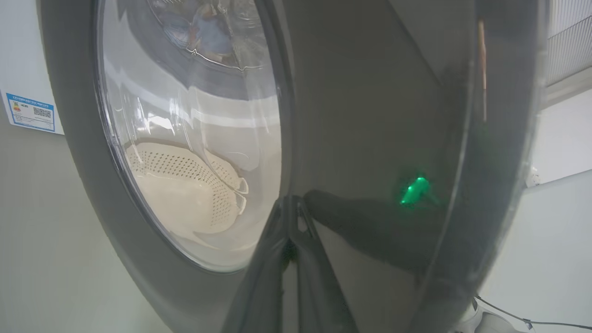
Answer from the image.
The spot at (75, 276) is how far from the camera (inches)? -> About 17.1 in from the camera.
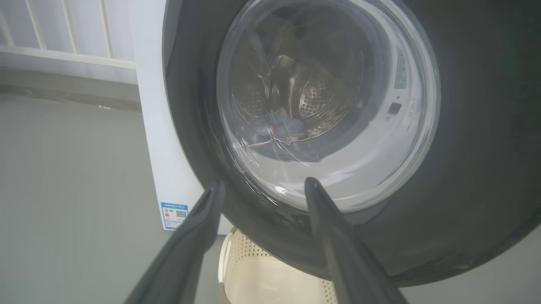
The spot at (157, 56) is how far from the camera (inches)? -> About 13.5 in from the camera.
